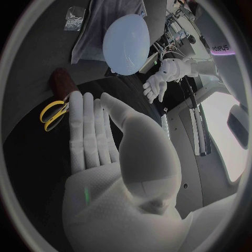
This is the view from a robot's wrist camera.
- In terms of distance to the camera, which is greater: the point at (95,59) or the point at (101,86)?
- The point at (101,86)
- Give an estimate of the distance between the point at (115,93) and the point at (123,91). In cm, please. A rough figure will do.
- 24 centimetres
- Which is closer to the camera if you compare the point at (155,101) and the point at (130,72)?
- The point at (130,72)
- If I'm looking through this camera, how far away is the point at (121,90) in cm? A rough figure will do.
- 123 centimetres
- Looking at this photo, is the point at (115,93) farther from the camera than the point at (123,91)?
- No
